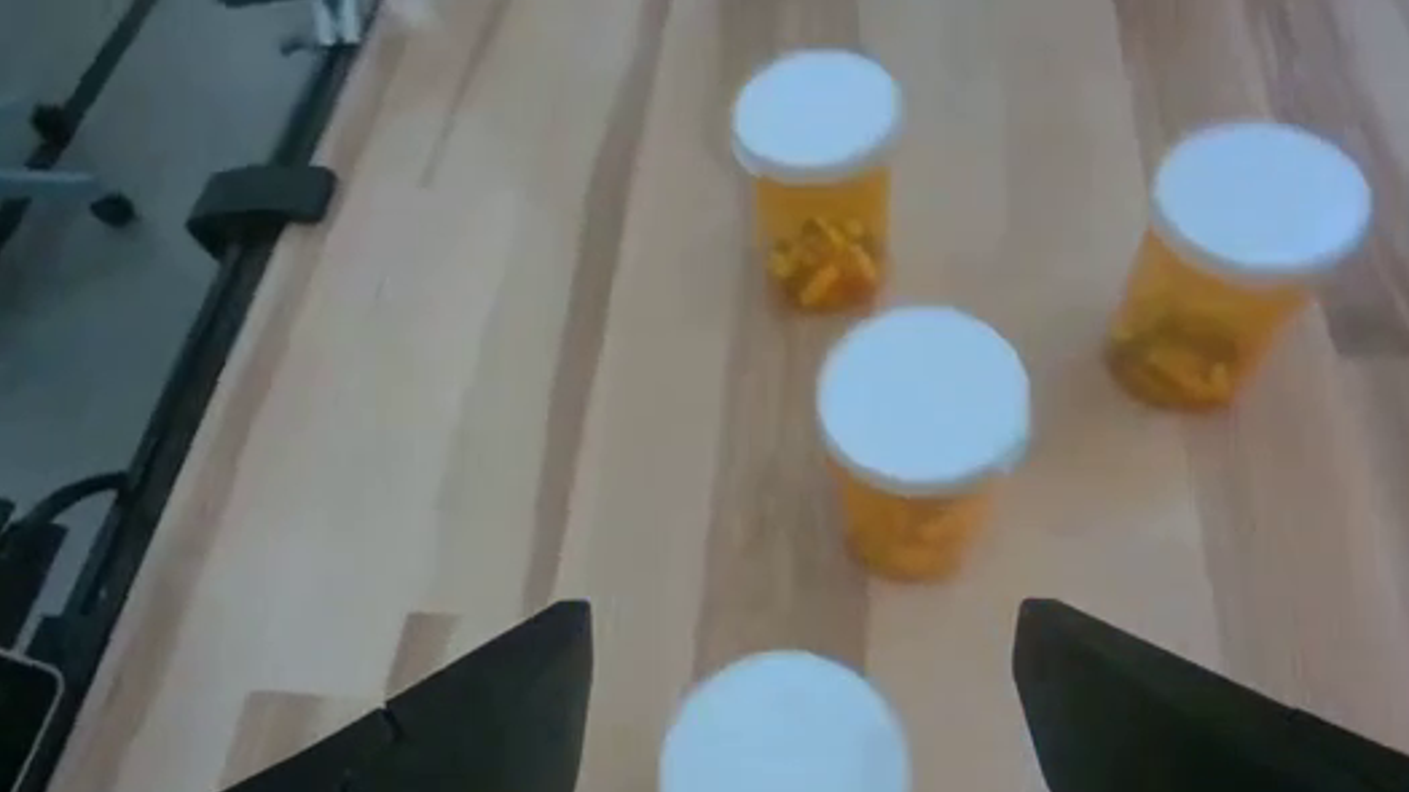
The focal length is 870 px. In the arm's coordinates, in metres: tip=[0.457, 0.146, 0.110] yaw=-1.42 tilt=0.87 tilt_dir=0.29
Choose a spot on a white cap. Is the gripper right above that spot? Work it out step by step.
White cap: at (782, 755)
Going straight down, the gripper lands at: (827, 730)
Error right in the picture ≈ -0.008 m
Error up in the picture ≈ -0.005 m
Picture right, in the arm's axes = (cos(yaw), sin(yaw)) = (cos(-1.42), sin(-1.42)) = (0.150, -0.989)
Picture up, in the arm's axes = (-sin(yaw), cos(yaw)) = (0.989, 0.150)
Move = error right × picture right + error up × picture up = -0.008 × (0.150, -0.989) + (-0.005) × (0.989, 0.150) = (-0.006, 0.007) m
Goal = tip + move = (0.457, 0.146) + (-0.006, 0.007) = (0.451, 0.153) m
Length of the move = √((-0.006)² + 0.007²) = 0.009 m
Lined up (within 0.02 m)? 0.009 < 0.02, so yes
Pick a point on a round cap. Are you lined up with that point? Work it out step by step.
Round cap: at (817, 114)
Going straight down, the gripper lands at: (827, 730)
Error right in the picture ≈ 0.006 m
Error up in the picture ≈ 0.161 m
Picture right, in the arm's axes = (cos(yaw), sin(yaw)) = (cos(-1.42), sin(-1.42)) = (0.150, -0.989)
Picture up, in the arm's axes = (-sin(yaw), cos(yaw)) = (0.989, 0.150)
Move = error right × picture right + error up × picture up = 0.006 × (0.150, -0.989) + 0.161 × (0.989, 0.150) = (0.160, 0.018) m
Goal = tip + move = (0.457, 0.146) + (0.160, 0.018) = (0.617, 0.164) m
Length of the move = √(0.160² + 0.018²) = 0.161 m
Lined up (within 0.02 m)? 0.161 ≥ 0.02, so no
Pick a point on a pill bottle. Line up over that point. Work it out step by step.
Pill bottle: at (1260, 221)
Going straight down, the gripper lands at: (827, 730)
Error right in the picture ≈ 0.103 m
Error up in the picture ≈ 0.109 m
Picture right, in the arm's axes = (cos(yaw), sin(yaw)) = (cos(-1.42), sin(-1.42)) = (0.150, -0.989)
Picture up, in the arm's axes = (-sin(yaw), cos(yaw)) = (0.989, 0.150)
Move = error right × picture right + error up × picture up = 0.103 × (0.150, -0.989) + 0.109 × (0.989, 0.150) = (0.123, -0.086) m
Goal = tip + move = (0.457, 0.146) + (0.123, -0.086) = (0.580, 0.060) m
Length of the move = √(0.123² + (-0.086)²) = 0.150 m
Lined up already (within 0.02 m)? 0.150 ≥ 0.02, so no
